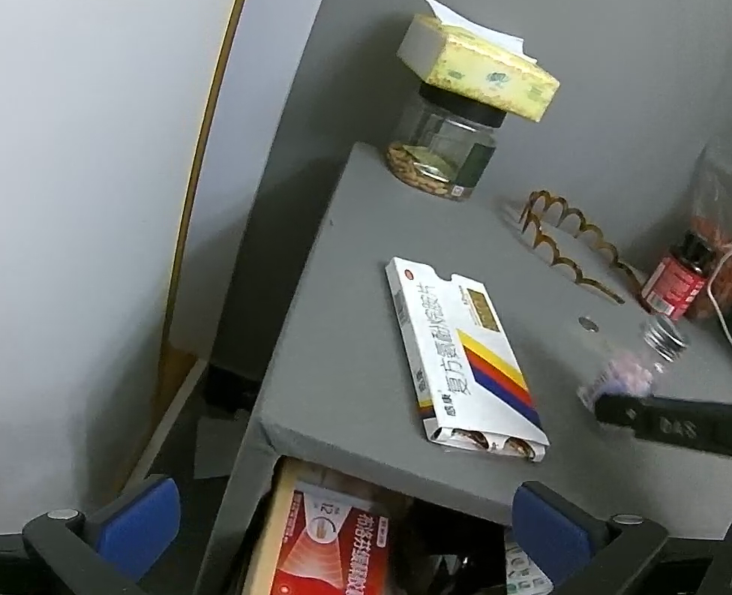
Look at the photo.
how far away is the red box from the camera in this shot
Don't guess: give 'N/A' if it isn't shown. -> 12.4 in.
